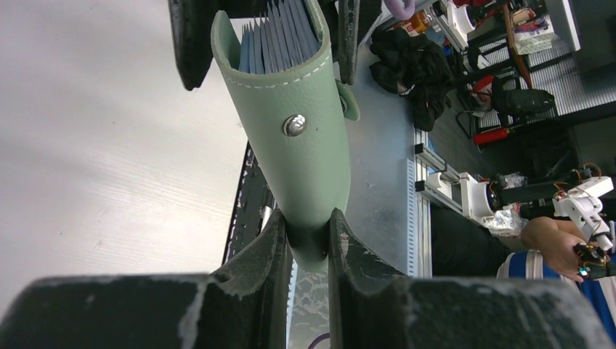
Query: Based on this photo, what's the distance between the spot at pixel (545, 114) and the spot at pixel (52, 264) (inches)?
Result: approximately 185.3 inches
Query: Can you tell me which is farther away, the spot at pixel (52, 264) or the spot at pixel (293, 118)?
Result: the spot at pixel (52, 264)
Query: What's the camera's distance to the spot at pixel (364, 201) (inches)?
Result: approximately 26.1 inches
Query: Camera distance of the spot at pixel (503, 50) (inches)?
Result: approximately 153.7 inches
